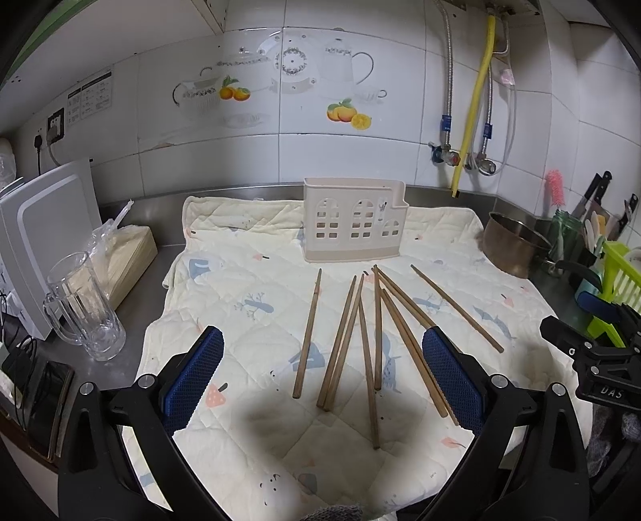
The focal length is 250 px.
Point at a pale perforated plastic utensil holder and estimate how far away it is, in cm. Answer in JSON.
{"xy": [355, 219], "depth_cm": 42.0}
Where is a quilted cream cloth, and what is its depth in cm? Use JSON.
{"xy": [270, 456], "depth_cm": 16.4}
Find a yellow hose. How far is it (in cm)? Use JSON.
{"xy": [481, 76], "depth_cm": 36.2}
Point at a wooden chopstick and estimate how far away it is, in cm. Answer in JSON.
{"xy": [315, 299], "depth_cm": 36.3}
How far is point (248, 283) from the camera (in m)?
0.385
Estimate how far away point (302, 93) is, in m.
0.423
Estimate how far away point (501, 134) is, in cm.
51.6
